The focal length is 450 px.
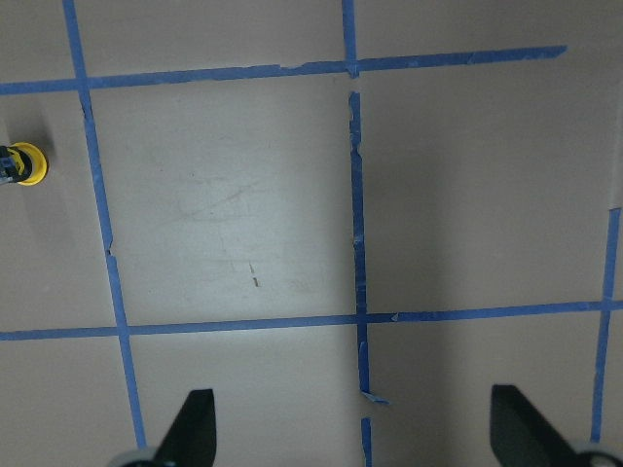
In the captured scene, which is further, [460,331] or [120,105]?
[460,331]

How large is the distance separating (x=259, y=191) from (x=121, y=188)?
0.422 feet

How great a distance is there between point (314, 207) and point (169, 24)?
0.202 m

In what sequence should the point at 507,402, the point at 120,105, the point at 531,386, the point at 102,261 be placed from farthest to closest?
1. the point at 531,386
2. the point at 102,261
3. the point at 120,105
4. the point at 507,402

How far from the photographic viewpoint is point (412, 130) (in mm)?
406

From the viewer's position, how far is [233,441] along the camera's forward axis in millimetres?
482

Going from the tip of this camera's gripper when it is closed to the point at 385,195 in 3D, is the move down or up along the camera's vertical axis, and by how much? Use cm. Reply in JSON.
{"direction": "up", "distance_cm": 9.5}

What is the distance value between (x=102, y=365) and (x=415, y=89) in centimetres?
40.8

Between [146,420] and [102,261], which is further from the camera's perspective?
[146,420]

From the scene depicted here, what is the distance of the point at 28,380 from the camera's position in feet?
1.535

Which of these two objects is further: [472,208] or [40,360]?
[40,360]

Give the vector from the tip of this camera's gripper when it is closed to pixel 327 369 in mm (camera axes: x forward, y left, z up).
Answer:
(301, -1, -80)

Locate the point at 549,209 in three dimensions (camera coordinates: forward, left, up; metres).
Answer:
(0.422, -0.220, 0.024)

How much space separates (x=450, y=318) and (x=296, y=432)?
0.662ft

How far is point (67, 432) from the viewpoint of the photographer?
482mm

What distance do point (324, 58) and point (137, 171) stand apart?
19.8 cm

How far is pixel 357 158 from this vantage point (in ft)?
1.351

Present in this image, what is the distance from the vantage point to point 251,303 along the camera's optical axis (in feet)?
1.461

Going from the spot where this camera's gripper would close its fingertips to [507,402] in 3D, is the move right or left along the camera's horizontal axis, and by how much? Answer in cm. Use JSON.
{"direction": "right", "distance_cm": 4.4}

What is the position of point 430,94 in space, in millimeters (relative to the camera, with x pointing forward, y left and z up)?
(398, -103, 124)

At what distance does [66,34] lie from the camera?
389 millimetres

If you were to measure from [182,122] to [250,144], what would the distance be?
64 millimetres

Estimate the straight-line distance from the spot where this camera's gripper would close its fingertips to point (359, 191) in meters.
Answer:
0.278

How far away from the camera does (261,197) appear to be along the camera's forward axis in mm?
421

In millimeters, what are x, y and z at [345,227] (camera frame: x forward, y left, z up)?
(427, -29, 8)

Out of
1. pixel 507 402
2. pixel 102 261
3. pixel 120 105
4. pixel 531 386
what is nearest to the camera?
pixel 507 402

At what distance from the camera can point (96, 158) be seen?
41.4 centimetres
